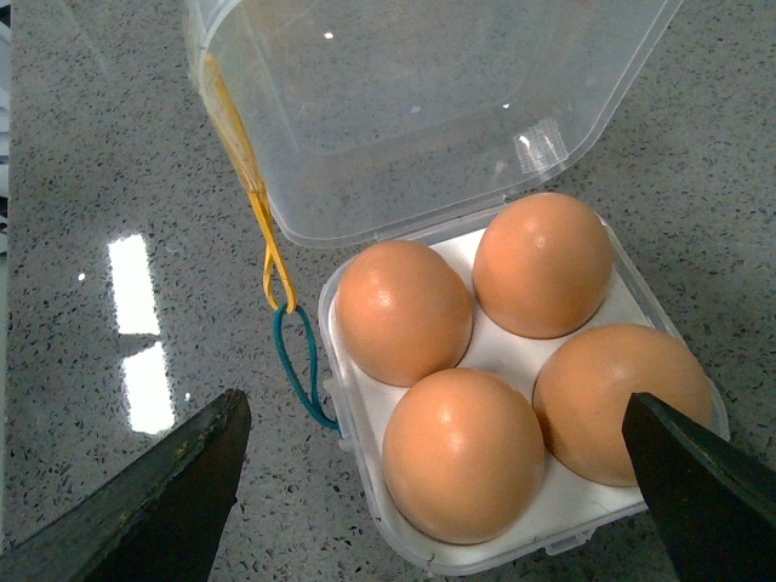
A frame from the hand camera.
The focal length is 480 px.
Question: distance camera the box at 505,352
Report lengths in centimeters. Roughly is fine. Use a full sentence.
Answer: The box at 505,352 lies at roughly 15 centimeters from the camera.

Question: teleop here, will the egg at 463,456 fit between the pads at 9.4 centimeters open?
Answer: Yes.

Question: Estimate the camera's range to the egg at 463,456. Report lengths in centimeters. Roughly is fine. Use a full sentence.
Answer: The egg at 463,456 appears at a camera distance of 11 centimeters.

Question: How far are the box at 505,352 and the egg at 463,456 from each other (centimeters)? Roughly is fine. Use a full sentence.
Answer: The Euclidean distance from the box at 505,352 to the egg at 463,456 measures 5 centimeters.

